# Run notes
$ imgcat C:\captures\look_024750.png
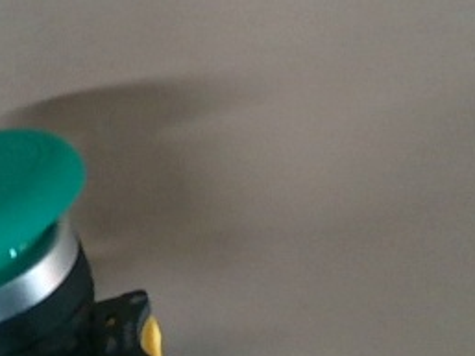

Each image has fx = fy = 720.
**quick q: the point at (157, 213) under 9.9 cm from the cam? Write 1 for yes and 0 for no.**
0

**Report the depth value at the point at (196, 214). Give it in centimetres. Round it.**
15 cm

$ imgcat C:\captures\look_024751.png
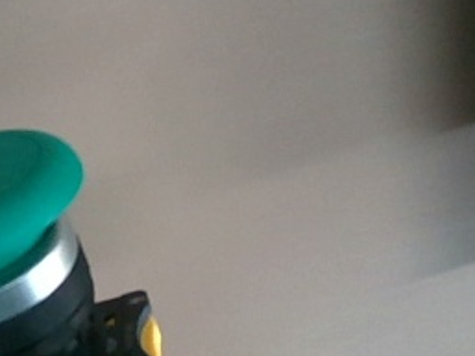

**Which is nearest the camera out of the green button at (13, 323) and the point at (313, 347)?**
the green button at (13, 323)

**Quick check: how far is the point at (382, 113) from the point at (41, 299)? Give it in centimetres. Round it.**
19 cm

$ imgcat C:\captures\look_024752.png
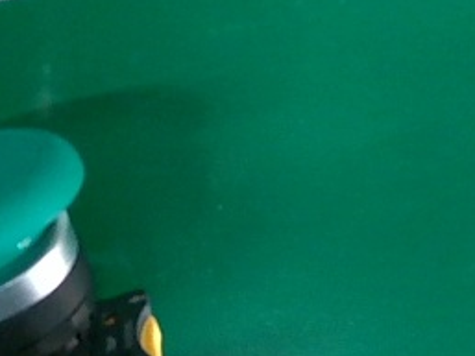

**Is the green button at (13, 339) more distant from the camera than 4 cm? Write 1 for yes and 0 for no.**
1

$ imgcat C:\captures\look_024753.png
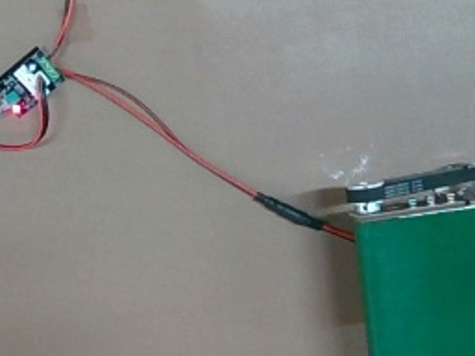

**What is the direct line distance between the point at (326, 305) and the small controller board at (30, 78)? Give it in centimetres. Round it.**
31 cm

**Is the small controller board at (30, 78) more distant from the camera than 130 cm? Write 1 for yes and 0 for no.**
0

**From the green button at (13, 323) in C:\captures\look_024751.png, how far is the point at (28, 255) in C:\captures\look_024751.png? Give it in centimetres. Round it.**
1 cm

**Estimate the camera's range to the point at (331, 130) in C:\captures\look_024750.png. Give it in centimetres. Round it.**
14 cm

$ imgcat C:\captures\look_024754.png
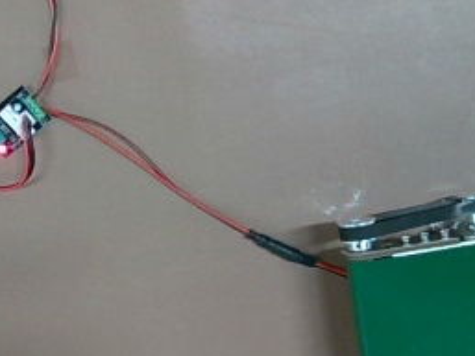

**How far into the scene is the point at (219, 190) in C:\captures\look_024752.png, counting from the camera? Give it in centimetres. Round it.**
15 cm

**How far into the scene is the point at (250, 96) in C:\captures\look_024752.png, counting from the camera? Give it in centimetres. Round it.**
14 cm

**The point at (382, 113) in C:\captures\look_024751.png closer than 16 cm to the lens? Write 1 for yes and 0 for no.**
0

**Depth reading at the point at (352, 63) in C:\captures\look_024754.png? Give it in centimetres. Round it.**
59 cm

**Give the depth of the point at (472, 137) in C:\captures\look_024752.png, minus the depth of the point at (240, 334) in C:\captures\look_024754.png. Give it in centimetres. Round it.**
-43 cm

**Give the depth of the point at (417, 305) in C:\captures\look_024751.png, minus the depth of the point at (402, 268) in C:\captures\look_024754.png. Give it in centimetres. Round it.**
-21 cm

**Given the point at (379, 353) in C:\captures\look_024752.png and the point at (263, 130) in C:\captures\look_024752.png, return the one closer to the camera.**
the point at (263, 130) in C:\captures\look_024752.png

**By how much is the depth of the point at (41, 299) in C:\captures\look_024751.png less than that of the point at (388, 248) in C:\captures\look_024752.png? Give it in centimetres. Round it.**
7 cm

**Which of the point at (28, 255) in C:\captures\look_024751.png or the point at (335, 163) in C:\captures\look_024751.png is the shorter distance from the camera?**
the point at (28, 255) in C:\captures\look_024751.png

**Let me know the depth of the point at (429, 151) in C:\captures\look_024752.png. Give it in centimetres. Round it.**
16 cm

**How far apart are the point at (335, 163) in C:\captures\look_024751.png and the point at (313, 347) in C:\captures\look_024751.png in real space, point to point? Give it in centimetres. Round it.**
10 cm

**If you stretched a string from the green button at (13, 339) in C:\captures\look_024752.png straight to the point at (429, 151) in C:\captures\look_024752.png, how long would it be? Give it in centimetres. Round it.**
10 cm

